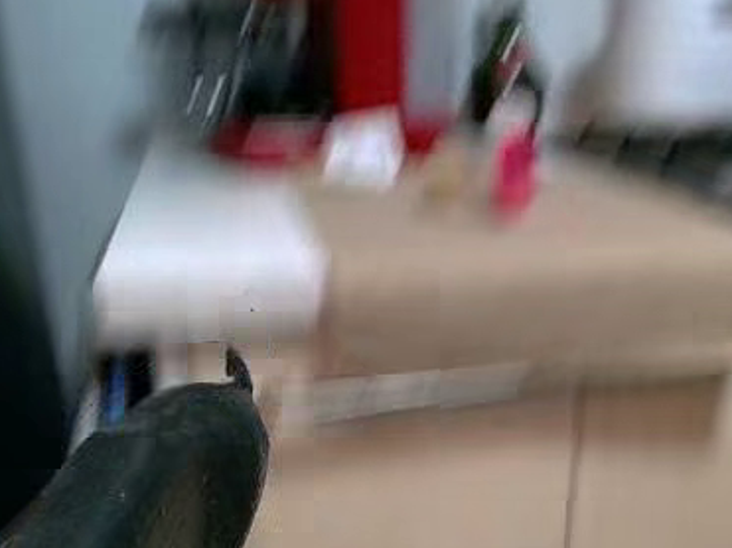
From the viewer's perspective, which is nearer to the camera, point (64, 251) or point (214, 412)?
point (214, 412)

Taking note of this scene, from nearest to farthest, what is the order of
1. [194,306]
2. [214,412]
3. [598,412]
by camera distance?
[214,412]
[194,306]
[598,412]

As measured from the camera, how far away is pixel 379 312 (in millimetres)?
495

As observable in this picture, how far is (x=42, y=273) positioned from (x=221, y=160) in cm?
30.3

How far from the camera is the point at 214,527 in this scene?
85mm

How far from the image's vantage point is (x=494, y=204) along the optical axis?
2.039 ft

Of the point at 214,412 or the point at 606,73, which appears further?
the point at 606,73

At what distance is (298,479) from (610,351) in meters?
0.232

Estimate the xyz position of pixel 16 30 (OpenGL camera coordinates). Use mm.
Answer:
(-376, 261, -924)

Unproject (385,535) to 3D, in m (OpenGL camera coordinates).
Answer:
(0.014, -0.192, -0.569)

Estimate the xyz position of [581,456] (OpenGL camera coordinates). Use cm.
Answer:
(16.6, -14.2, -59.5)

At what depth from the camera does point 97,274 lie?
471 millimetres

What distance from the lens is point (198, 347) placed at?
492 millimetres

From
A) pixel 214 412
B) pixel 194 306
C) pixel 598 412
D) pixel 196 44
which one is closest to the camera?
pixel 214 412

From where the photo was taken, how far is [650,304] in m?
0.536

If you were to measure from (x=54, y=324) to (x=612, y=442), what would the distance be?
2.322ft

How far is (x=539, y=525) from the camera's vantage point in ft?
1.995

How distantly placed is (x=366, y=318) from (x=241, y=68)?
0.431 meters

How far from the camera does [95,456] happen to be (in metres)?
0.076

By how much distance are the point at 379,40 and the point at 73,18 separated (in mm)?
353

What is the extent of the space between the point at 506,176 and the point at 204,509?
555 mm

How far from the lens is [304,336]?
0.501 m

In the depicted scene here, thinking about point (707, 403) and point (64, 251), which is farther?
point (64, 251)
